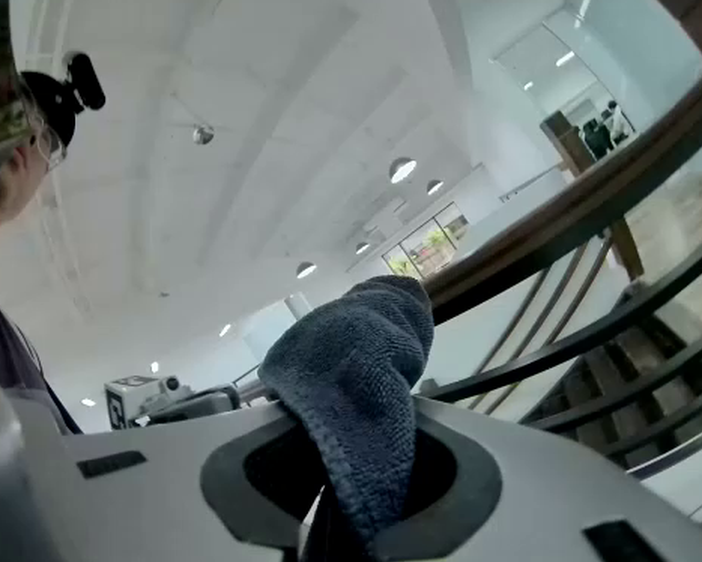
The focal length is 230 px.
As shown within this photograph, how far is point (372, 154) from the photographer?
380.3 cm

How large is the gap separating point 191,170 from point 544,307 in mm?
3785

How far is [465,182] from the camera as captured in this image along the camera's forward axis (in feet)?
19.049

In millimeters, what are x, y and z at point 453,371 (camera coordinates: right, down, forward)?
(932, 834, 1874)

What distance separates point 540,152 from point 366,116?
94.17 inches

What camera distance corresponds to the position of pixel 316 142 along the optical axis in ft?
9.771

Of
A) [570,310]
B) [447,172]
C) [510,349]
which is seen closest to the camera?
[570,310]

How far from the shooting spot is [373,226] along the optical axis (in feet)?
21.437

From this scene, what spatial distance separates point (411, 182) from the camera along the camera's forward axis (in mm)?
5276

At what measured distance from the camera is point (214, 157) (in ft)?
7.690

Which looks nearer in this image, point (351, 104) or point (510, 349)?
point (510, 349)

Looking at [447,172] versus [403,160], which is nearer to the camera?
[403,160]

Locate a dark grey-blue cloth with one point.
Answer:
[355,374]

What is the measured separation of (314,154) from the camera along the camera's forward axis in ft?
10.363

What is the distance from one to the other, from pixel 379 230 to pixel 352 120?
379.3 centimetres

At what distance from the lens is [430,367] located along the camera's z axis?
1999 millimetres

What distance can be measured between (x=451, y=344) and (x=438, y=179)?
17.271 ft

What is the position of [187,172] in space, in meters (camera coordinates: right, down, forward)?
(-1.990, -1.321, 2.280)
